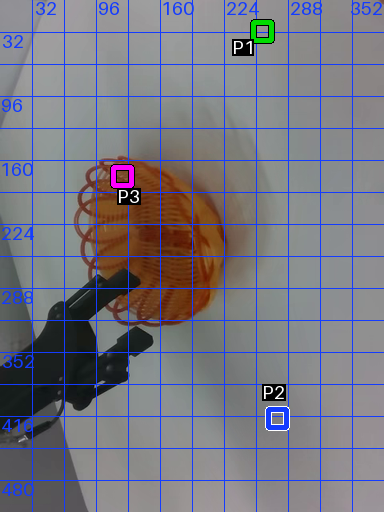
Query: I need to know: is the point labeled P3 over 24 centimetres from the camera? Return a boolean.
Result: True
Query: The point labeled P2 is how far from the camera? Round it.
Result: 35 centimetres.
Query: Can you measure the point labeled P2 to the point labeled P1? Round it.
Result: 26 centimetres.
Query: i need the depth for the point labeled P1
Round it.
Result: 30 centimetres.
